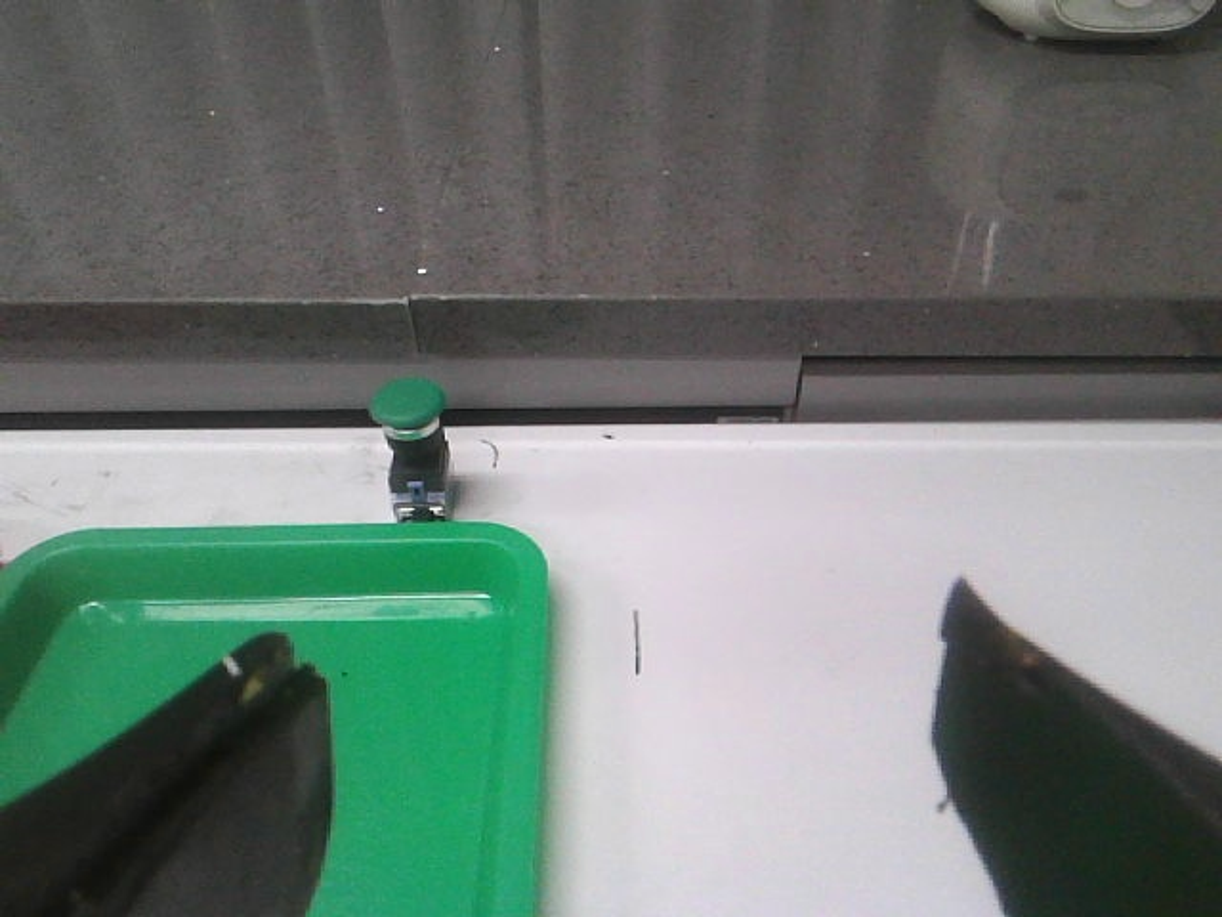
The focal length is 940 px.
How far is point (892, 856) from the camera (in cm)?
37.3
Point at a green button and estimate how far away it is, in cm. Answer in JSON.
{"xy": [405, 402], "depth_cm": 48.0}
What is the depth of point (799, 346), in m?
0.538
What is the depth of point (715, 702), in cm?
42.7
